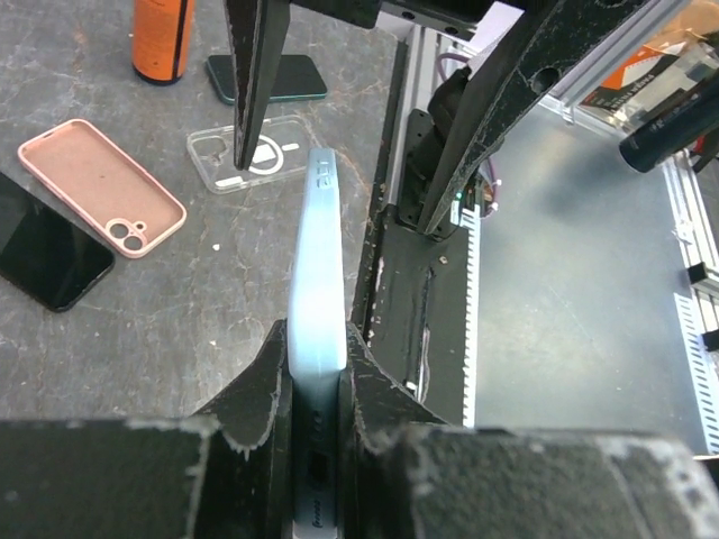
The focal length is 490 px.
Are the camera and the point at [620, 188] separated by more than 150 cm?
No
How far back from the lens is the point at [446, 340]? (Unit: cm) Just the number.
53.4
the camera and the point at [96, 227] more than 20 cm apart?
Yes
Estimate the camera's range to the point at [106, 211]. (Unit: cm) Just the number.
43.5
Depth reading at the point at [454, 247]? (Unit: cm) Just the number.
60.2
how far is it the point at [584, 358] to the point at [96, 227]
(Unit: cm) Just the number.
56.4
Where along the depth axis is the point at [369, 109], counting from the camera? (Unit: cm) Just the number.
65.5
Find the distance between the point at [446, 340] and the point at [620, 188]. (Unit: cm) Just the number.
47.8
